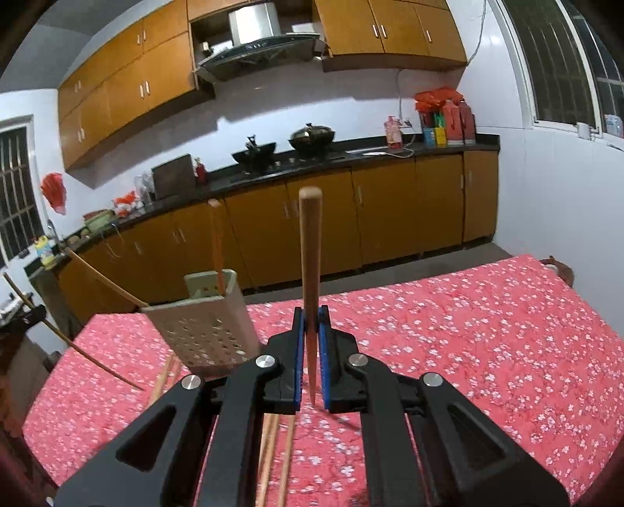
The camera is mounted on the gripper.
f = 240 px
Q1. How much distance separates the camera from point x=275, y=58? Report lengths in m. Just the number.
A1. 1.29

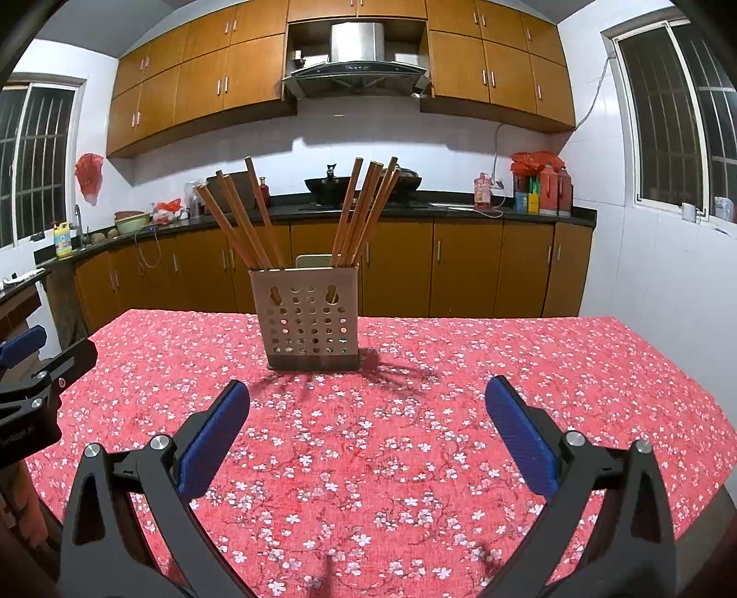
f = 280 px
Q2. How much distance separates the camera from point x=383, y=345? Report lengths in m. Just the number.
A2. 0.44

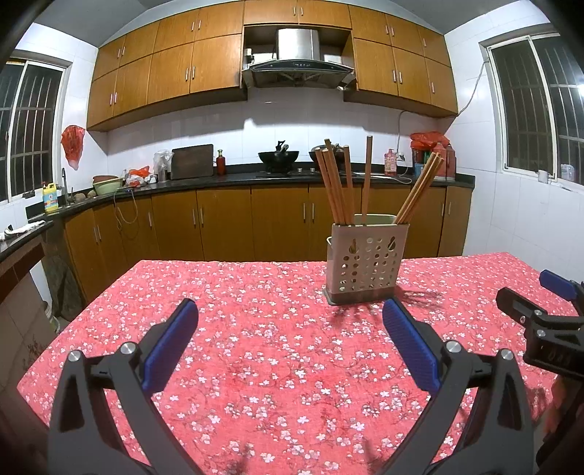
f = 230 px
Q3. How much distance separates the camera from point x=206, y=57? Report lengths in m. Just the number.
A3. 1.25

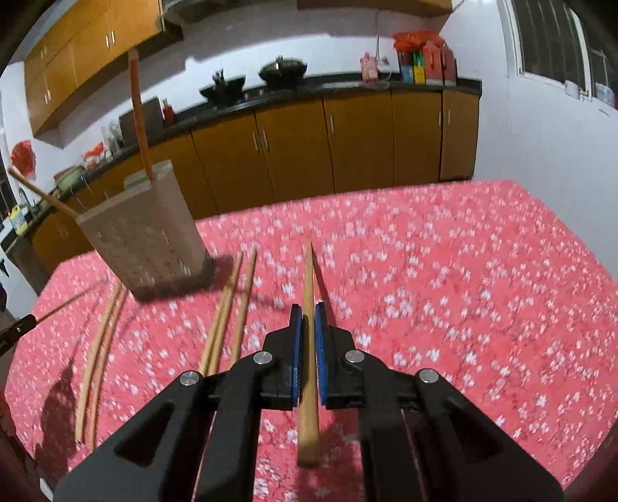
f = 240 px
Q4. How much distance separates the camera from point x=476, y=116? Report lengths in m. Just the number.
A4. 1.19

